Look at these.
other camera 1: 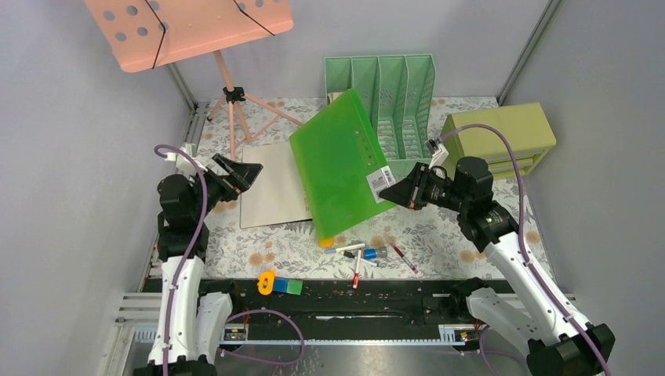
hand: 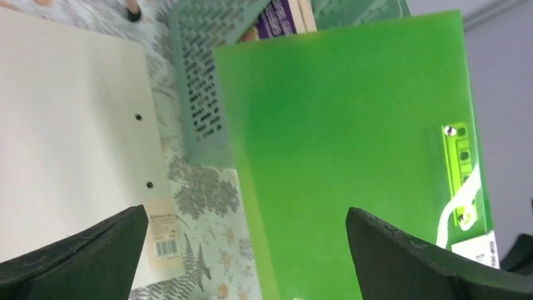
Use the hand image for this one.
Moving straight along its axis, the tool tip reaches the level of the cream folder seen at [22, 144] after 15.0cm.
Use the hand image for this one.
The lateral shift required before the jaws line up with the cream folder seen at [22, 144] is 21.8cm left.
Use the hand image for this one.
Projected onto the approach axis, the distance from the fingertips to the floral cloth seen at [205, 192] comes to 20.8cm.
